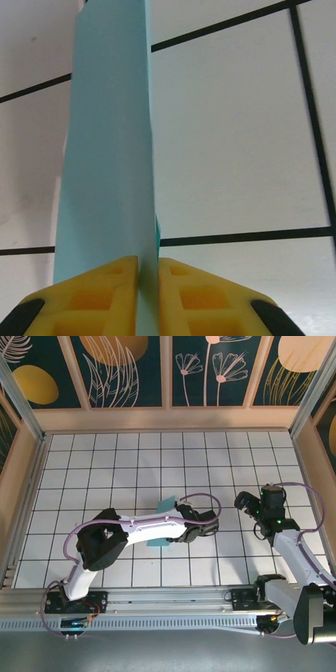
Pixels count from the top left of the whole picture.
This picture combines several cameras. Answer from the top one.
1. To center the gripper on the folded turquoise paper near (x=104, y=140), go left or right?
left
2. Teleop check — nudging the hand 1.3 inches forward, would it still be short of the folded turquoise paper near (x=104, y=140)? True or false?
true
